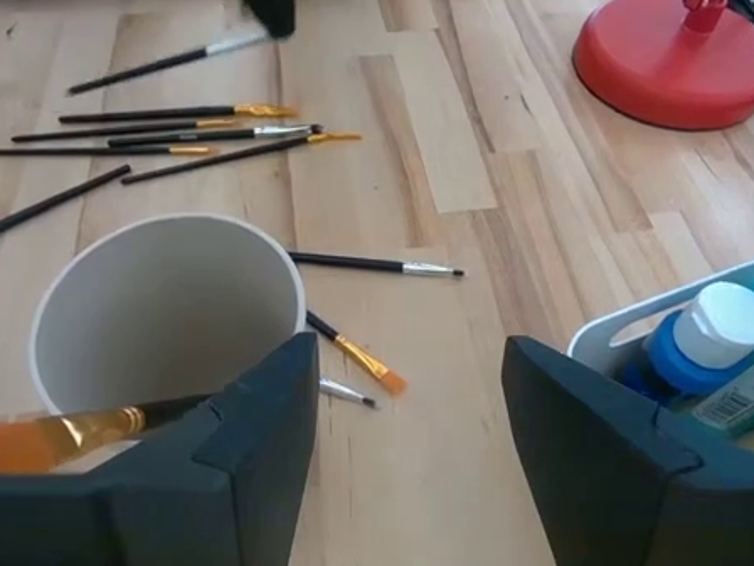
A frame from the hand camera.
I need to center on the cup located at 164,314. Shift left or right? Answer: Left.
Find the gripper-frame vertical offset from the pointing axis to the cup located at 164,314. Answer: Down 2.7cm.
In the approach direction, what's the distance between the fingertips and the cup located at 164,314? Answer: Approx. 10.4cm.
